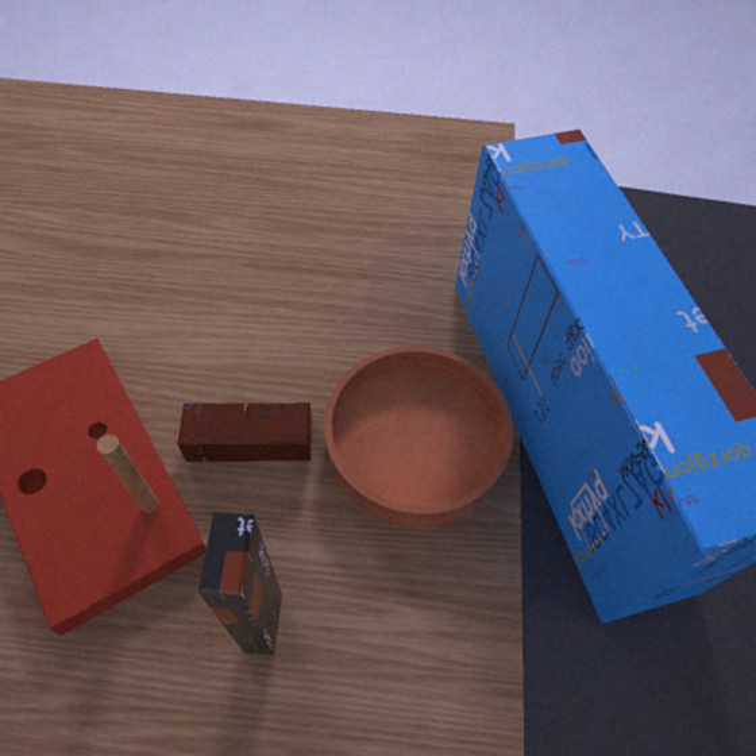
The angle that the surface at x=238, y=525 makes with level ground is 0 deg.
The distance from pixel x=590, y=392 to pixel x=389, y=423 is 9.4 cm.
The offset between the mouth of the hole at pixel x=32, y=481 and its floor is 0.7 cm.
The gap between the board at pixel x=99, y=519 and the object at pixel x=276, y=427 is 0.8 cm.
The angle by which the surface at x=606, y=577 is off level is 90 deg.
